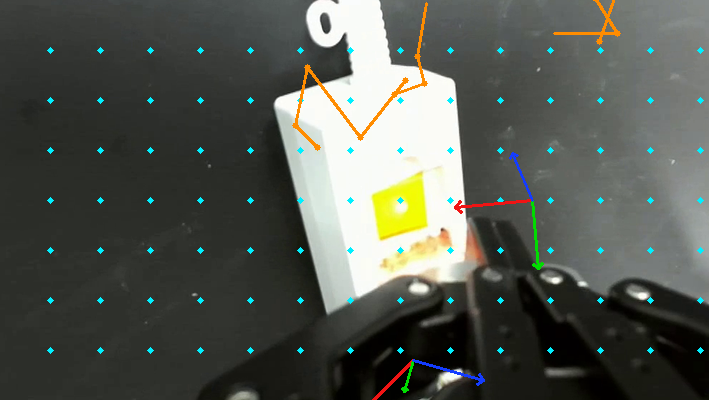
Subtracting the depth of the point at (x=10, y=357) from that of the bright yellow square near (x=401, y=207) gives -0.039 meters.
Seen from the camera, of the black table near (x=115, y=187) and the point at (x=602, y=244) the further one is the point at (x=602, y=244).
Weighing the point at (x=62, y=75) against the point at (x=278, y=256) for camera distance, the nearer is the point at (x=62, y=75).
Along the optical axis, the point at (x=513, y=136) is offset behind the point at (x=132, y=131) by 0.037 meters.
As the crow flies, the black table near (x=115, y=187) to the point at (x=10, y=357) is 0.081 meters.
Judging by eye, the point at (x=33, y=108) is 0.177 meters from the camera.
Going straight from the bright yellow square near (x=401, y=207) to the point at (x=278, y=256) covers 0.071 meters.
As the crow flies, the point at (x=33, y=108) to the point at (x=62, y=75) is 0.014 meters.
